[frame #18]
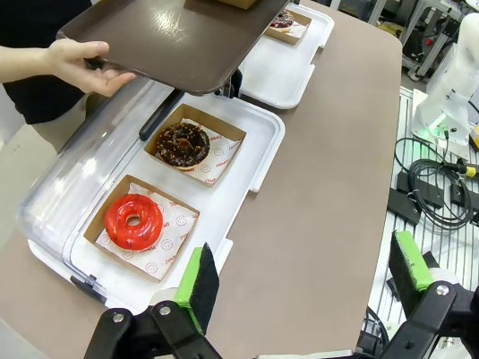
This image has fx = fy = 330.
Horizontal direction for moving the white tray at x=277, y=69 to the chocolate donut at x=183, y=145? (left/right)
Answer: left
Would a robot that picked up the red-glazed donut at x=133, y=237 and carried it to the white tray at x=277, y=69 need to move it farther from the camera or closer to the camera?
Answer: farther
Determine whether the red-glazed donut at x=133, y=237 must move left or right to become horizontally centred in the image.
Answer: right
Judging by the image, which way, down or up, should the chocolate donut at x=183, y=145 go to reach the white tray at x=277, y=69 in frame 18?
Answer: up
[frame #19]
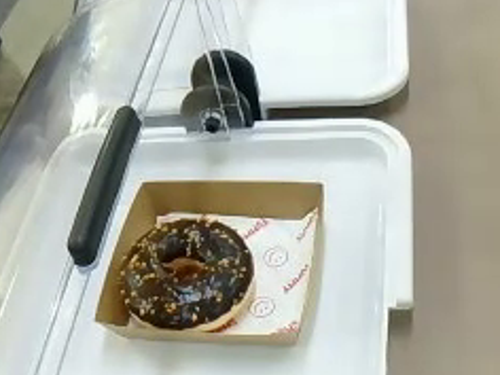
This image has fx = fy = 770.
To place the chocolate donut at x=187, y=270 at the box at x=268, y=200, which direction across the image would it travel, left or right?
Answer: right
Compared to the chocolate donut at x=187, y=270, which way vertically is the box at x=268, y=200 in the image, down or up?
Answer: up
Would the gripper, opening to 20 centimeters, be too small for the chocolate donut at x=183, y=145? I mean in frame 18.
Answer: No
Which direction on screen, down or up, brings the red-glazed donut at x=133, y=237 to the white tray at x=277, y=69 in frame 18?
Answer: up
